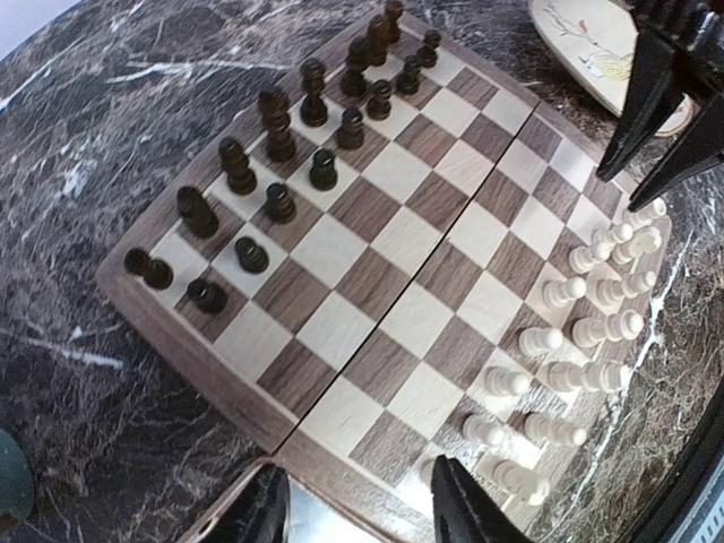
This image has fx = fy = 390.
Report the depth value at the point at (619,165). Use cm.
Approximately 16.0 cm.

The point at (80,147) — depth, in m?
Approximately 0.236 m.

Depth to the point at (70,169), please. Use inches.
Approximately 9.1 in.

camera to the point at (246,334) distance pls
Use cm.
Approximately 18.9 cm.

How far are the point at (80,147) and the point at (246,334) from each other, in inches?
Approximately 8.0 in.

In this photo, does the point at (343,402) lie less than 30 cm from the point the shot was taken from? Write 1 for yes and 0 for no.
1

